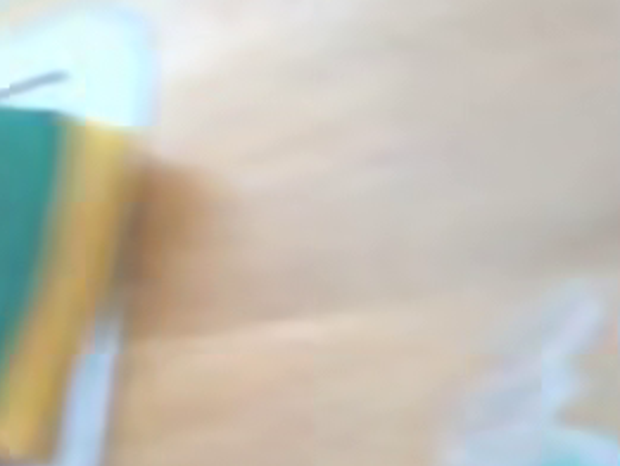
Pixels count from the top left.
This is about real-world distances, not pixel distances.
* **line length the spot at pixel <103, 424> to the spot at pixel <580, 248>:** 6 inches
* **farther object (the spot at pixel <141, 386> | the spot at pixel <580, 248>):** the spot at pixel <141, 386>
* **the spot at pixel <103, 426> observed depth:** 16 inches
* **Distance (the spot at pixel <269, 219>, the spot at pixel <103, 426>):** 3 inches
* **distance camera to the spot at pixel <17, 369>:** 16 inches
